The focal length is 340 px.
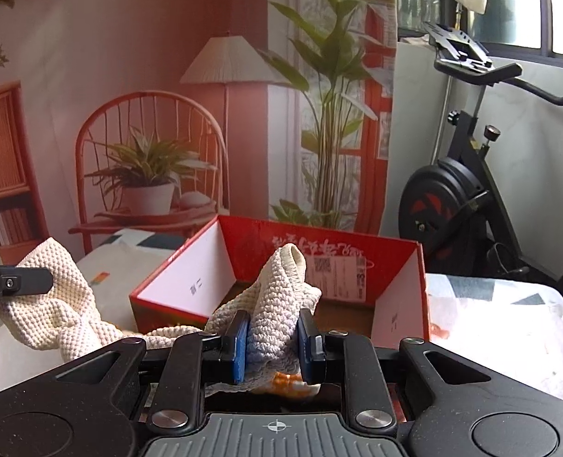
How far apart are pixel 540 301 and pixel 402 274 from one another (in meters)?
0.341

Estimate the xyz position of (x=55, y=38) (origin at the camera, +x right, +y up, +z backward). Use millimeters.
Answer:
(-556, 478, -628)

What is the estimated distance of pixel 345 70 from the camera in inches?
34.59

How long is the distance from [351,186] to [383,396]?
1000 millimetres

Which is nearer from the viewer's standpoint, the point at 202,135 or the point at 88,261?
the point at 88,261

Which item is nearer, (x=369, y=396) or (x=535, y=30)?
(x=369, y=396)

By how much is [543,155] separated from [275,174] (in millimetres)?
945

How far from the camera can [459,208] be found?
1.029 m

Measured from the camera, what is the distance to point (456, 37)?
0.945m

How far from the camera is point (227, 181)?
0.937m

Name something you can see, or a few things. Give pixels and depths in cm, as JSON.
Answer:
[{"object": "exercise bike", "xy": [475, 199], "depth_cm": 96.4}, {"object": "red box", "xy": [401, 283], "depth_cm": 44.2}]

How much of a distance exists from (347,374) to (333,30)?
3.105 feet

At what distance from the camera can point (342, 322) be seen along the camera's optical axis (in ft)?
1.596

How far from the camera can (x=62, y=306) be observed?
205 millimetres

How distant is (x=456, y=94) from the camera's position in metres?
1.294

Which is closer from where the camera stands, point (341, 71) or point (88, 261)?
point (88, 261)

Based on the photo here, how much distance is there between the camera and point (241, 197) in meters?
0.965

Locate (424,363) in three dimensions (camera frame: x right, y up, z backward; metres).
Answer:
(0.035, -0.033, -0.075)
